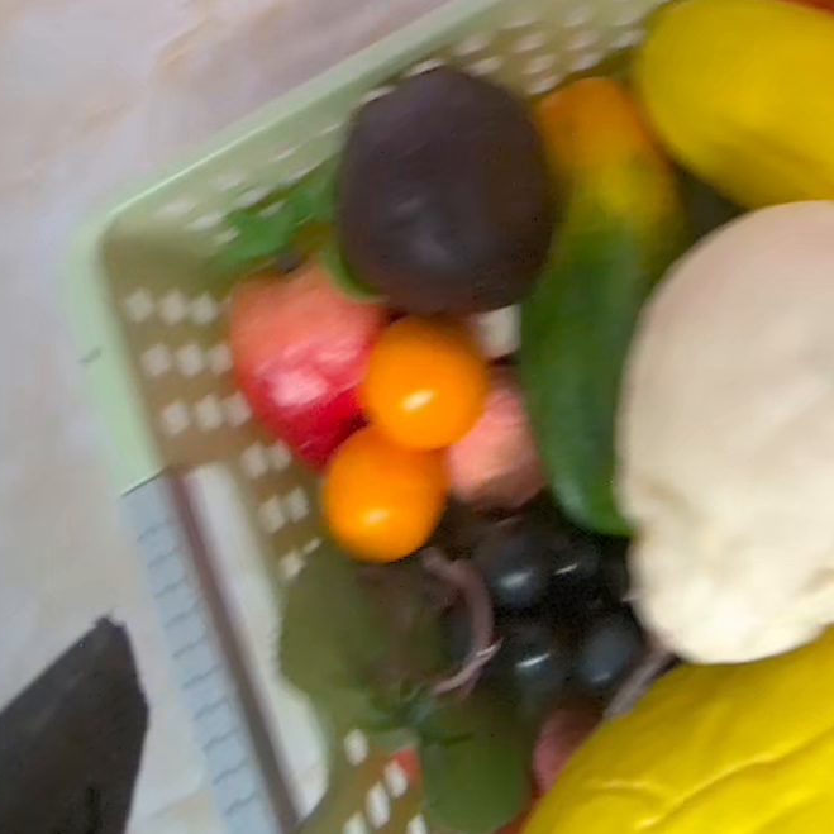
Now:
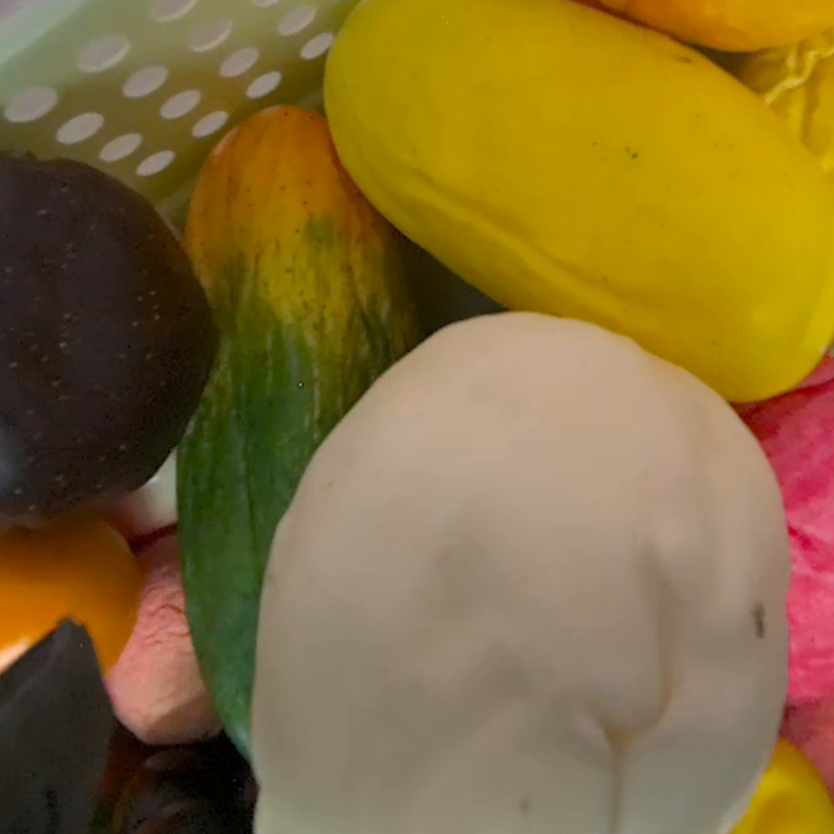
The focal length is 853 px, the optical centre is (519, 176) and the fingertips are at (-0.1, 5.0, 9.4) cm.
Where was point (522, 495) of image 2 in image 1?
[833, 292]
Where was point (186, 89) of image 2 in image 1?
[547, 53]
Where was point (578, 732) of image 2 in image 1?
out of view
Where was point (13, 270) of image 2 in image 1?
[483, 136]
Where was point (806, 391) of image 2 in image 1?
out of view
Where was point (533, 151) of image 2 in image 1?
[820, 111]
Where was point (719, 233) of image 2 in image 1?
out of view
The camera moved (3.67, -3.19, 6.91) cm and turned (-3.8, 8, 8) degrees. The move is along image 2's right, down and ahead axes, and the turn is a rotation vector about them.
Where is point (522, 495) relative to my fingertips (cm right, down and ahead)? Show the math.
Match in image 1: (833, 292)
Lens distortion: small
With the camera's turn undone = (833, 292) rotated by (3.8, -8, -8) degrees = (711, 197)
Shift in y = 197 - 495 = -298 px
Pixels from centre = 197 - 176 = 21 px
Depth = (focal length · move down - pixels from centre · move ahead) / shift = (853 · (-3.19) - 21 · 6.91) / (-298) = (-2721.07 - 145.11) / (-298) = -2866.18 / (-298) = 9.6 cm
Right of the camera ≈ 0.0 cm
Down from the camera ≈ 3.4 cm
Offset = (right, down, depth) - fingertips = (0.0, 3.4, 9.6) - (-0.1, 5.0, 9.4) = (0.1, -1.6, 0.2) cm
Would closing now pinch that exact spot? maybe
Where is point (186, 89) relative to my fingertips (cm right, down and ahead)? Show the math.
Match in image 1: (547, 53)
Lens distortion: small
With the camera's turn undone = (547, 53) rotated by (3.8, -8, -8) degrees = (406, -1)
Shift in x = 406 - 186 = 220 px
Pixels from centre = 406 - 519 = -113 px
Depth = (focal length · move right - pixels from centre · move ahead) / shift = (853 · 3.67 - (-113) · 6.91) / 220 = (3130.51 - (-780.83)) / 220 = 3911.34 / 220 = 17.8 cm
Right of the camera = (x - centre x) · depth / focal length = (186 - 519) · 17.8 / 853 = -6.9 cm
Down from the camera = (y - centre y) · depth / focal length = (89 - 176) · 17.8 / 853 = -1.8 cm
Offset = (right, down, depth) - fingertips = (-6.9, -1.8, 17.8) - (-0.1, 5.0, 9.4) = (-6.8, -6.8, 8.4) cm
Would closing now pinch that exact spot? no
